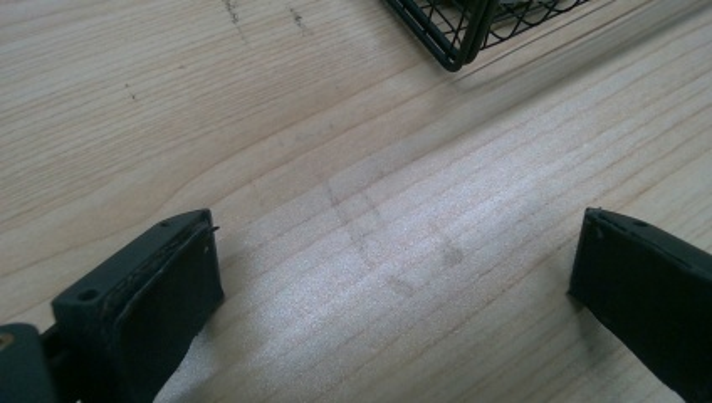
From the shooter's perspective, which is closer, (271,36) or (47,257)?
(47,257)

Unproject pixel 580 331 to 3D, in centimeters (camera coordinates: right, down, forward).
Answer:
(5.7, 3.3, 9.2)

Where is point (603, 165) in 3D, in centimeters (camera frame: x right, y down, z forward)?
(7.6, -1.1, 11.1)

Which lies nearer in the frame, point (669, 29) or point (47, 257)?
point (47, 257)

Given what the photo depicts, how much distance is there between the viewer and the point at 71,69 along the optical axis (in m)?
0.127

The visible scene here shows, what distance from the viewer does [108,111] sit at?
4.74 inches

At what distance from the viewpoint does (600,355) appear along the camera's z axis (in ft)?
0.295

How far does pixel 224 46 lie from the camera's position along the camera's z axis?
13.1cm

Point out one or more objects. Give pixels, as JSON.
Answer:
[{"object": "basket", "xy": [457, 37]}]

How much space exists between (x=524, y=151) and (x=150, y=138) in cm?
11.8

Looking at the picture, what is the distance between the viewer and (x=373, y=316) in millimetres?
94

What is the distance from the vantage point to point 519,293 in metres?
0.096

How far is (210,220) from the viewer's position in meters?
0.081

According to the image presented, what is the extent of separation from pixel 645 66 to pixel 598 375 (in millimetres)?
106

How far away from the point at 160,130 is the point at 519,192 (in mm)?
114

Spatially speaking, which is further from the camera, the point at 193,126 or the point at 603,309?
the point at 193,126

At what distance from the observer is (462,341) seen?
9.2cm

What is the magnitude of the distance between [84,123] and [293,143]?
7.0cm
